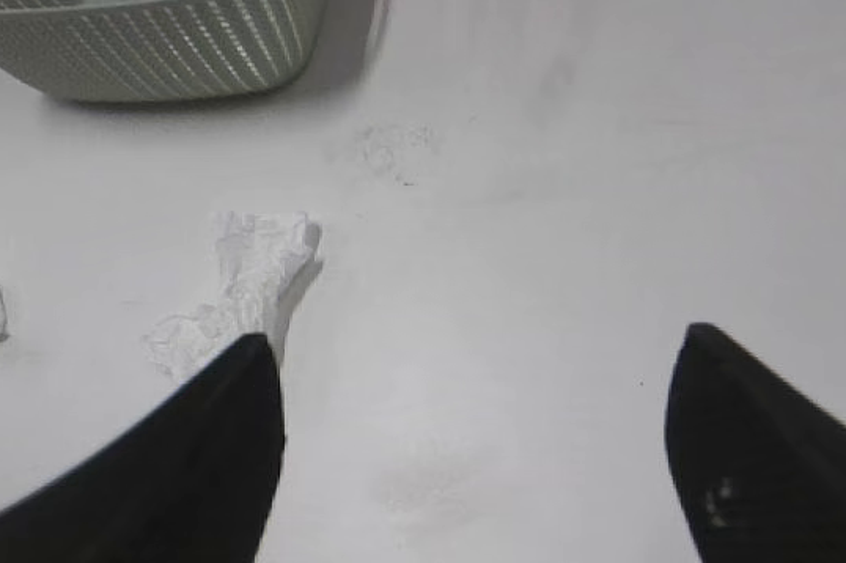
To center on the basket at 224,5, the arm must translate left.
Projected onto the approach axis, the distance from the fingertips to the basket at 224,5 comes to 11 inches.
